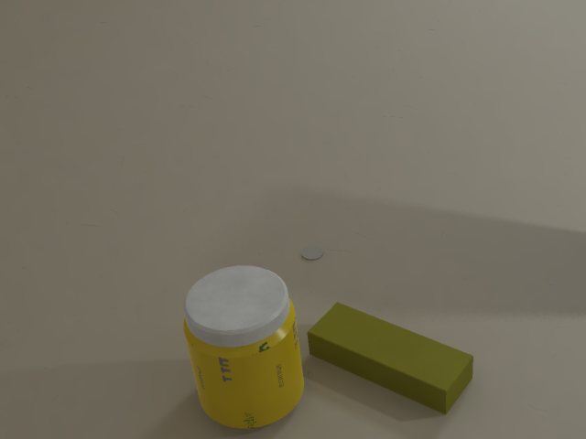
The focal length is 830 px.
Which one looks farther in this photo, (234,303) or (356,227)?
(356,227)

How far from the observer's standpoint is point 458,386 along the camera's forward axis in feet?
1.94

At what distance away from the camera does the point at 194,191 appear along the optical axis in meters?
0.87

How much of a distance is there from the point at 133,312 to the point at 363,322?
208mm

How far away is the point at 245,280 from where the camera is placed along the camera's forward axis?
22.98 inches

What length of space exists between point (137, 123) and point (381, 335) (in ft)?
1.67

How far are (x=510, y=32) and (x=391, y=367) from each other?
2.232 feet

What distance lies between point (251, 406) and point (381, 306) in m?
0.17

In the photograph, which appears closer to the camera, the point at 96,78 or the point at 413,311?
the point at 413,311

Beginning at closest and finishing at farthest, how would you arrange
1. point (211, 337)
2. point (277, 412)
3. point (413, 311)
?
point (211, 337), point (277, 412), point (413, 311)

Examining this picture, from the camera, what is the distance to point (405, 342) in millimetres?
618

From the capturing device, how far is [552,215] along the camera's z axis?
0.77 m

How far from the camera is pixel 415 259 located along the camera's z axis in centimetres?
73.9

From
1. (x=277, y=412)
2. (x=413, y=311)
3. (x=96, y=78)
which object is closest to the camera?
(x=277, y=412)

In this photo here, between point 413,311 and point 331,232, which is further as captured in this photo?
point 331,232

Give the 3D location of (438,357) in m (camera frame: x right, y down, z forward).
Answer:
(0.106, 0.101, 0.603)

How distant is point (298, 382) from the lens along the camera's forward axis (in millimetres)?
597

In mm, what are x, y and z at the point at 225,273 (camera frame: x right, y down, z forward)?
(-48, 39, 592)

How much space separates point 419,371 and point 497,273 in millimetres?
159

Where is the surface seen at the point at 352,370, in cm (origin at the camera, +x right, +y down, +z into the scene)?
(4.5, 11.6, 62.9)

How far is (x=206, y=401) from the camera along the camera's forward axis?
0.59 meters

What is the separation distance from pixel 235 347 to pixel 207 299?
4.2 cm

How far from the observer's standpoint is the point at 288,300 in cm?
57.3
